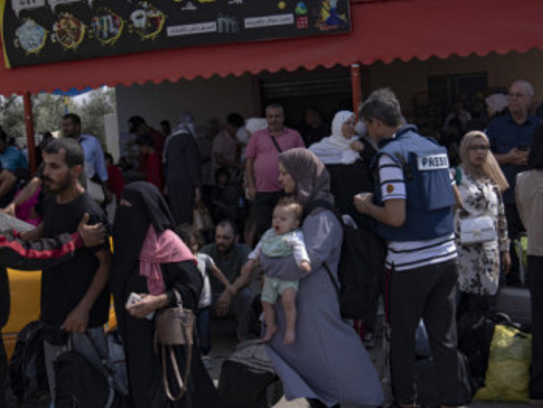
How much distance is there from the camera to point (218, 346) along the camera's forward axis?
800 cm

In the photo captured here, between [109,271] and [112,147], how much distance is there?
13.8 metres

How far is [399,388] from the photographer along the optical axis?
543 cm

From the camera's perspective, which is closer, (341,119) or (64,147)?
(64,147)

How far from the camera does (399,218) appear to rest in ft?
16.5

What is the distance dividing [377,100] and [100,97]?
119ft

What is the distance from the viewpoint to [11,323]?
5792mm

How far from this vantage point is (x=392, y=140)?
521 cm

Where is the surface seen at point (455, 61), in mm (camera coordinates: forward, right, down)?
(12977, 2829, -2190)

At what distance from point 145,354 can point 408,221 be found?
179 centimetres

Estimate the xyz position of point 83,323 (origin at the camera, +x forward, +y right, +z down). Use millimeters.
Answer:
(4644, -1054, 666)

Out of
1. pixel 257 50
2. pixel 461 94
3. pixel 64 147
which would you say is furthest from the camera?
pixel 461 94

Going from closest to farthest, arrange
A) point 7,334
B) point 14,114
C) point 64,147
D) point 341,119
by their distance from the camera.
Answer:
point 64,147, point 7,334, point 341,119, point 14,114

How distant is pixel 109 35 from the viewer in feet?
31.3

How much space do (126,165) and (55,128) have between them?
24.0 meters

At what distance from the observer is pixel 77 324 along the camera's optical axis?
183 inches

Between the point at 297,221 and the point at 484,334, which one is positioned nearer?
the point at 297,221

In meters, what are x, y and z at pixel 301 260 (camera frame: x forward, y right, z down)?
(4.91, 0.17, 0.34)

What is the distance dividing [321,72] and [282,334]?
8.83m

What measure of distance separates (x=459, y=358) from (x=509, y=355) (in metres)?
0.45

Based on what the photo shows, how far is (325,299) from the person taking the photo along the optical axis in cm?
505

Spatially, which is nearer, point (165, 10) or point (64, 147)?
point (64, 147)

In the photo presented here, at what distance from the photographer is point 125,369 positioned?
4.79m
